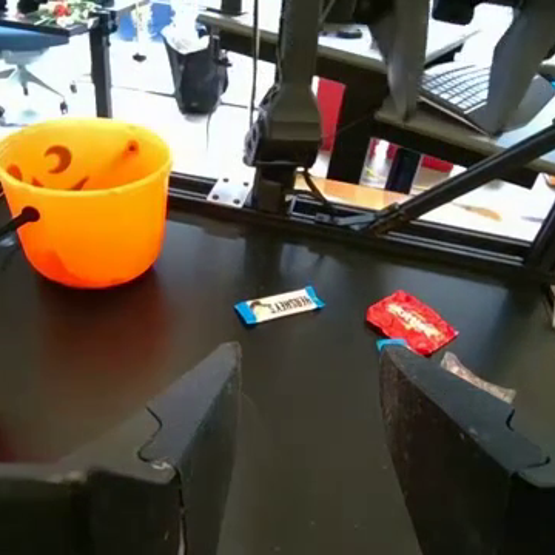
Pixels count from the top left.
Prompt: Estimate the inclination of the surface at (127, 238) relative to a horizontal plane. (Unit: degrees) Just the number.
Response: 83

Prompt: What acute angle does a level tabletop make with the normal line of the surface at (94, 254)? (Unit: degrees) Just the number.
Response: 7

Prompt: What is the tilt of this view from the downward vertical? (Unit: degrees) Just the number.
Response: 52

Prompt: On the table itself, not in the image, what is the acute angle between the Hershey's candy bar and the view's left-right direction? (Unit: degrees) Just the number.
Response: 28

